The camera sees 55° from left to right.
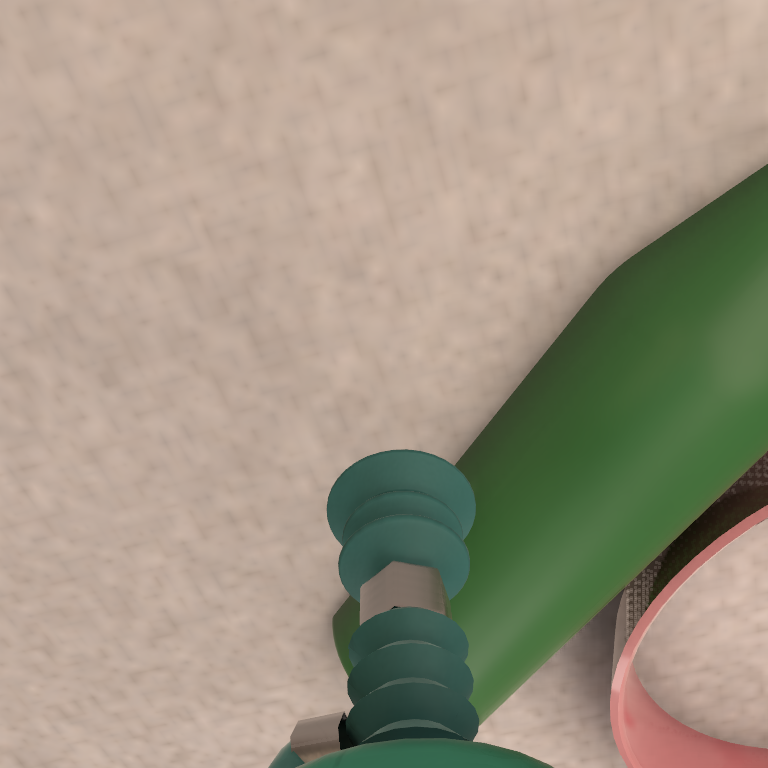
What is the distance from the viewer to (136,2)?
14.3 cm

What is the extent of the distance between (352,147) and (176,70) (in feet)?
0.127

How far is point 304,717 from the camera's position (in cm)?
25.4

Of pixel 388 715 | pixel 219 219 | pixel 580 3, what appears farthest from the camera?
pixel 219 219

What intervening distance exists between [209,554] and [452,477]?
4.76 inches

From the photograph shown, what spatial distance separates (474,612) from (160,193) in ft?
0.420

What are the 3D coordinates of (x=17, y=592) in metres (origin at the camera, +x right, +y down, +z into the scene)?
(-0.111, 0.063, 0.222)

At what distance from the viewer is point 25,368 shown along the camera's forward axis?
184mm

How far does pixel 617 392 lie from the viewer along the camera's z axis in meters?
0.164

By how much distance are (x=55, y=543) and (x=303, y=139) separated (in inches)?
5.41

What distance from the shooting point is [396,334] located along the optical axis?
18.0 centimetres

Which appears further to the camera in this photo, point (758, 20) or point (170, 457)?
point (170, 457)

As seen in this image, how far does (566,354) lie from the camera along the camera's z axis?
17.5 centimetres

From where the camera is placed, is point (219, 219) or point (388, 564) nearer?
point (388, 564)

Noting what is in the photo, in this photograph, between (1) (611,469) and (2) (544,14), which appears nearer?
(2) (544,14)

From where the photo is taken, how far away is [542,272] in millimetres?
172

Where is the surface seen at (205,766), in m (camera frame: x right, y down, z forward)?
(-0.065, 0.139, 0.267)

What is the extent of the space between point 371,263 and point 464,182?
0.028 metres

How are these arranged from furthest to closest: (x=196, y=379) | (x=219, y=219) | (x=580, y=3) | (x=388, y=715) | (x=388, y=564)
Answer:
(x=196, y=379) > (x=219, y=219) > (x=580, y=3) > (x=388, y=564) > (x=388, y=715)

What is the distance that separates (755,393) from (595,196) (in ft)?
0.179

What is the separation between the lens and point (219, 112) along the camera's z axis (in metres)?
0.154

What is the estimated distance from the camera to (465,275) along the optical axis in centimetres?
17.2

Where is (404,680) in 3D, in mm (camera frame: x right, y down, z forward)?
(2, 35, 87)
